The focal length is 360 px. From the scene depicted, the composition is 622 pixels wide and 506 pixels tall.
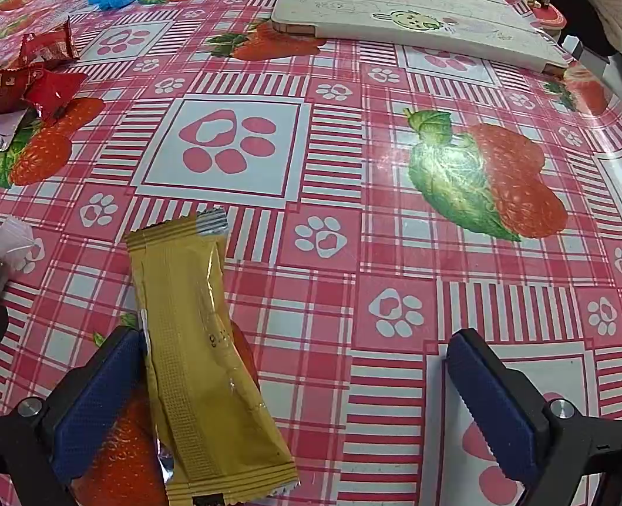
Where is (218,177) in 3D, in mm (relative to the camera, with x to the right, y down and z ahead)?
(-39, -31, 147)

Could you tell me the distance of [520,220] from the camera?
141 millimetres

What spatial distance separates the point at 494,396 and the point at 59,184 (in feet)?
0.634

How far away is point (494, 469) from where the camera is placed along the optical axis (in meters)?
0.091

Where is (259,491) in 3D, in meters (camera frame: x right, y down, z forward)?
(-0.012, 0.063, 0.080)

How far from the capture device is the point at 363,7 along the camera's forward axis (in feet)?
0.758

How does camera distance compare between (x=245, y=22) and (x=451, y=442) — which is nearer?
(x=451, y=442)

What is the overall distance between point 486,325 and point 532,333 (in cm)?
2.0

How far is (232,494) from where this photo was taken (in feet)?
0.261

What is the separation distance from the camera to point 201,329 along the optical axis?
0.101 meters

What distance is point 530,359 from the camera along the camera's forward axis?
0.110m

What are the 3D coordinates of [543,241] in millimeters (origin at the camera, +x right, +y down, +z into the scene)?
(102, -3, 136)

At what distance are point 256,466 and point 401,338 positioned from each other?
6.1cm

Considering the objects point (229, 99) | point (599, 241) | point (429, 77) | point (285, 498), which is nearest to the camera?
point (285, 498)

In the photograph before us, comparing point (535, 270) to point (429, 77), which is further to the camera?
point (429, 77)

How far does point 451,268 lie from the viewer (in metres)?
0.129

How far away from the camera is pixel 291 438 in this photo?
9.8 centimetres

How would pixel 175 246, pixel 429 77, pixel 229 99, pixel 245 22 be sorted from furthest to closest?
pixel 245 22 → pixel 429 77 → pixel 229 99 → pixel 175 246

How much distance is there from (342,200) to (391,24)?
16.1cm

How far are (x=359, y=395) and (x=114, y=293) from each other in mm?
92

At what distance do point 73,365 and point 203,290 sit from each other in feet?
0.189

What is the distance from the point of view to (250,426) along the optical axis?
0.287 feet

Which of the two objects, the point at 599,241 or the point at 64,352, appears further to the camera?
the point at 599,241
